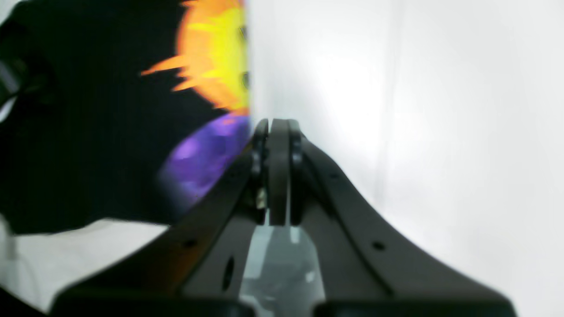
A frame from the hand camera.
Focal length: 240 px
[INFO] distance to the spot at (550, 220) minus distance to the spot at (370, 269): 104 millimetres
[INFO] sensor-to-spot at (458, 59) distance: 165 millimetres
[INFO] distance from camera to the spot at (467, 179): 164 millimetres
